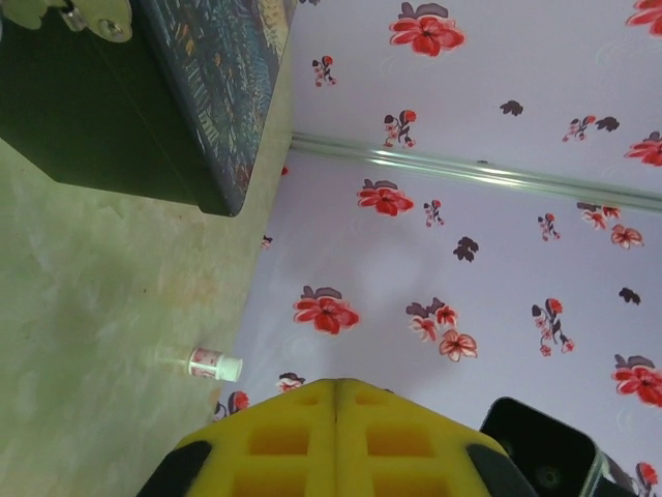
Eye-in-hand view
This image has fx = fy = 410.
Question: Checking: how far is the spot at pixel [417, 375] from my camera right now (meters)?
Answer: 0.694 meters

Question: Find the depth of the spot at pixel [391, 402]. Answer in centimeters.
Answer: 7.7 centimeters

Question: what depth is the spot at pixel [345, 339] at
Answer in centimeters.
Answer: 71.2 centimeters

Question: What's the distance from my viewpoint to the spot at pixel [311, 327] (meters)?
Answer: 0.717 meters

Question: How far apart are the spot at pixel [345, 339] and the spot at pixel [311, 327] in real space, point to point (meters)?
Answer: 0.063 meters

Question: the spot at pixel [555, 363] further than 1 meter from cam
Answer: No

